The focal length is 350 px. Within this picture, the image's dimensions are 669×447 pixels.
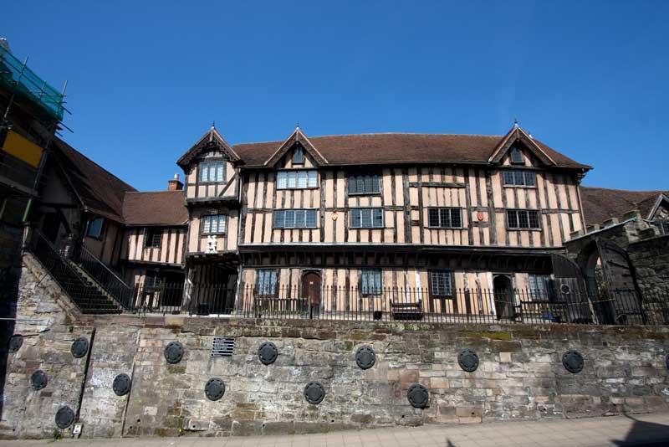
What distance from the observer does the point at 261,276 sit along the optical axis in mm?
16812

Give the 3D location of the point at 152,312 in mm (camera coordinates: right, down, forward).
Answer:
(-7476, 3661, 14578)

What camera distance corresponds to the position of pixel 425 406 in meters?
9.14

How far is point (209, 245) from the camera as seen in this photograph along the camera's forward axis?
679 inches

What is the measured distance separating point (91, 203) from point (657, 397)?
22.4 m

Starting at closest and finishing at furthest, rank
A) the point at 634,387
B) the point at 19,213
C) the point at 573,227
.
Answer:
the point at 634,387, the point at 19,213, the point at 573,227

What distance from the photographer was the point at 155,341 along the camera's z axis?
10219 millimetres

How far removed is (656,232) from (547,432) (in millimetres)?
9487

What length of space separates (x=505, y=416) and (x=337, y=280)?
878cm

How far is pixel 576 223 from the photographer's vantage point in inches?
663

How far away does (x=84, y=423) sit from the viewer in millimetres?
9898

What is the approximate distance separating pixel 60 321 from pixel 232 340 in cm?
584

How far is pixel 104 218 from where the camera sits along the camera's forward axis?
17.8m

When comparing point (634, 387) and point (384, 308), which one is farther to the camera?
point (384, 308)

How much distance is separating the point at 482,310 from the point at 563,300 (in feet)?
10.1

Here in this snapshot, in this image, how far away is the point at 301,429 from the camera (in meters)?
9.09

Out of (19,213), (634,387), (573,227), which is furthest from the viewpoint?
(573,227)

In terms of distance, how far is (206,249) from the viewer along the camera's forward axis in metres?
17.4

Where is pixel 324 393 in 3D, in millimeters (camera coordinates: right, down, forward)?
(-252, 4461, 9297)

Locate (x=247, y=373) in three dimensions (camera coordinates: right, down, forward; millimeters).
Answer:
(-2345, 4067, 9609)

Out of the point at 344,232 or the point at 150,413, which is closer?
the point at 150,413

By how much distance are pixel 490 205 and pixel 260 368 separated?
12.9 meters

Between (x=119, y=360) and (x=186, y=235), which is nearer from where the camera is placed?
(x=119, y=360)
